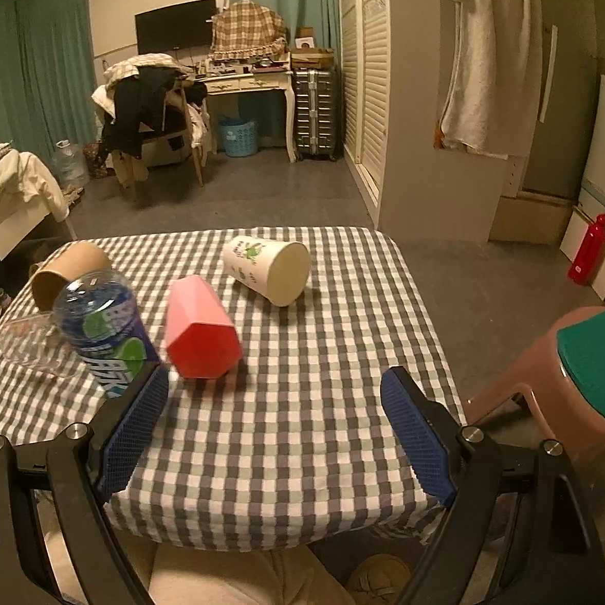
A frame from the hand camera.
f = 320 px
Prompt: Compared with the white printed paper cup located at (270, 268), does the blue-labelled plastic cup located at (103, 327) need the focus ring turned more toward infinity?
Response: No

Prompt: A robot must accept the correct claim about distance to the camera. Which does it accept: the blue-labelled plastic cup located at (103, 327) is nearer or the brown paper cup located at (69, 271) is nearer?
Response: The blue-labelled plastic cup is nearer

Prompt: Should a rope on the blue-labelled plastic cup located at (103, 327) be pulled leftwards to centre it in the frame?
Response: No

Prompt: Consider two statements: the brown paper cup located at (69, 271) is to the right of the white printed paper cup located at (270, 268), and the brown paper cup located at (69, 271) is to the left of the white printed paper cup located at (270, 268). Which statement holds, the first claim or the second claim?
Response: The second claim

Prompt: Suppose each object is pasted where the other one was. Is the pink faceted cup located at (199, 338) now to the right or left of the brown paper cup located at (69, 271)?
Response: Left

